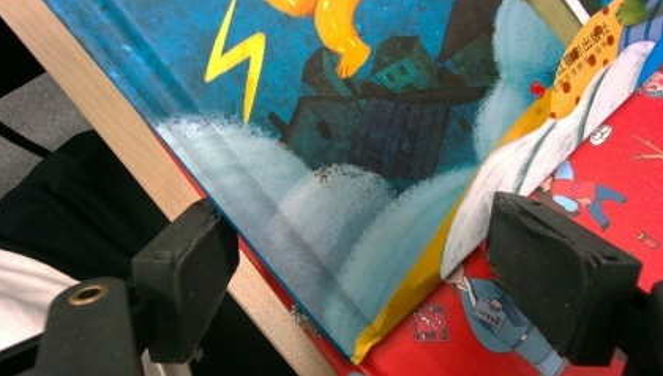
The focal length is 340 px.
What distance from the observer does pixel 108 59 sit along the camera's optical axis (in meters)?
0.08

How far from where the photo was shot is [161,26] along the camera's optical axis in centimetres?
8.0

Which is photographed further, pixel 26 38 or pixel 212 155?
pixel 26 38

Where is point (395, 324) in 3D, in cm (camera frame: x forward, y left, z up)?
(10.1, -1.9, -4.0)

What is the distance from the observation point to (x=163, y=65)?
0.262ft

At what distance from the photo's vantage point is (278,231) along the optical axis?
88mm

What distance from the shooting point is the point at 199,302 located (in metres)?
0.07

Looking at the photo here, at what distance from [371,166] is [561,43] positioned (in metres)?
0.07

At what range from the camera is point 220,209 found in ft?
0.28

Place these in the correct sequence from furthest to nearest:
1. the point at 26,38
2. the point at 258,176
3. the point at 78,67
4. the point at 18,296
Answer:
the point at 26,38, the point at 78,67, the point at 18,296, the point at 258,176

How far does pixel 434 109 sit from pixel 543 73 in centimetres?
3.9

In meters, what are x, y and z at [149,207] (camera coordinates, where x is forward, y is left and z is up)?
(0.244, 0.130, -0.014)

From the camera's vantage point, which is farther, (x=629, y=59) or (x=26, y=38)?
(x=26, y=38)

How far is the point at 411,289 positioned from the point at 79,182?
254 millimetres

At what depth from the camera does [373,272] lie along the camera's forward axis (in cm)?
9.7

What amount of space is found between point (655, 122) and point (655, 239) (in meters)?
0.04

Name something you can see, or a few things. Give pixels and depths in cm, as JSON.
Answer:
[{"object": "red book", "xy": [613, 157], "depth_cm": 11.6}]

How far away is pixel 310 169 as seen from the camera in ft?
0.30
